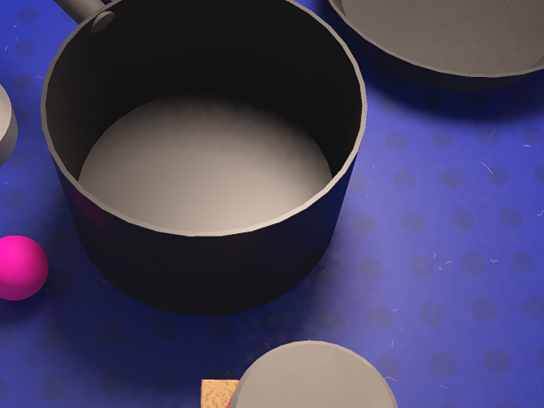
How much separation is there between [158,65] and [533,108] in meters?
0.298

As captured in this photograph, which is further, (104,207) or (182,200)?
(182,200)

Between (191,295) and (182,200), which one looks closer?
(191,295)

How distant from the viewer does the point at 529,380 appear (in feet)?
1.804

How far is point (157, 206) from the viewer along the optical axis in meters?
0.597

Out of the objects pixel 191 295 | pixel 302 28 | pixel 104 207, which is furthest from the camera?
pixel 302 28

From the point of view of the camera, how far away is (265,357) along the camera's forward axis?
27.9cm

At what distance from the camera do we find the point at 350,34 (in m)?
0.680

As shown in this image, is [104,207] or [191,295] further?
[191,295]

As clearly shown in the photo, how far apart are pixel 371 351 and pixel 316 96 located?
184 millimetres

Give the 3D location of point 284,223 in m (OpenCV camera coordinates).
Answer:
(0.007, 0.011, 0.474)

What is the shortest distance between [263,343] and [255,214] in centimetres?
9.7

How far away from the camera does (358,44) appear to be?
0.688 meters

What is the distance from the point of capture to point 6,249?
20.82 inches

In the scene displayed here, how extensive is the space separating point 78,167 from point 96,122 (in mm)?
37

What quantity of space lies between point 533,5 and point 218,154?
312mm

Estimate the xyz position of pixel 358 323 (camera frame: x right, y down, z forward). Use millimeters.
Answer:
(58, 80, 564)

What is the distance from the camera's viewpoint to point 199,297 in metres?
0.532

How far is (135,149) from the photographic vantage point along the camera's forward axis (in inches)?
24.50

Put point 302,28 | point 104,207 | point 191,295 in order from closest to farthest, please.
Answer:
point 104,207 → point 191,295 → point 302,28

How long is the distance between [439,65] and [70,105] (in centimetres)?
30.2

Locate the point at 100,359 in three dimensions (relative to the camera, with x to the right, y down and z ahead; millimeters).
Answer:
(-111, 101, 539)

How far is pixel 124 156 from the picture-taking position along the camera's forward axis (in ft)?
2.028
